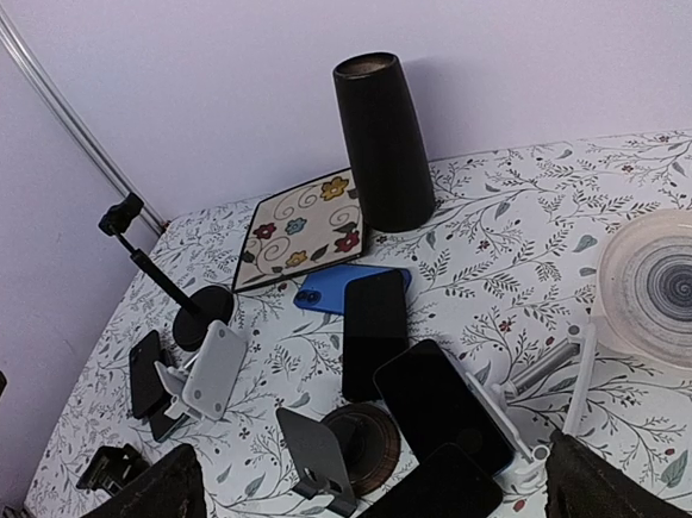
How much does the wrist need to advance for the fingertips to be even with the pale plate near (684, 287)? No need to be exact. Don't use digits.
two hundred millimetres

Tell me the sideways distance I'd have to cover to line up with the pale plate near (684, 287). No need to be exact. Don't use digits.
two hundred ninety-six millimetres to the right

